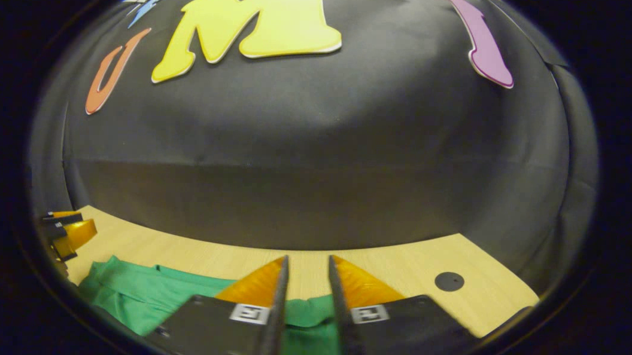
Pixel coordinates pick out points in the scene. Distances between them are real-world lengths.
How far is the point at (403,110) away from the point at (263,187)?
0.221 m

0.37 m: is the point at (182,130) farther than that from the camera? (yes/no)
No

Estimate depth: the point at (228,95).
0.214 m

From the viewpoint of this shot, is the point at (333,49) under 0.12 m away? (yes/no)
No

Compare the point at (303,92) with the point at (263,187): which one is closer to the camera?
The point at (303,92)

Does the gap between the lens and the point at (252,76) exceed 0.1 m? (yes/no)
Yes

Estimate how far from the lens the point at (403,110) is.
0.214 m

